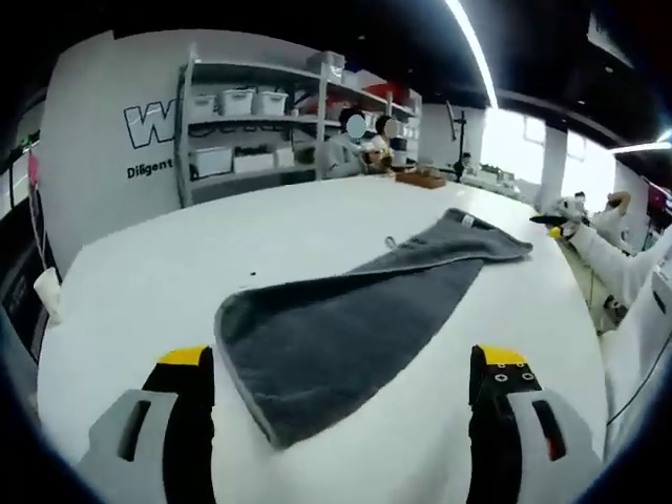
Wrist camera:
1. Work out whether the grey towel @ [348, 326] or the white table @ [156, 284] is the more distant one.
The white table, I'd say.
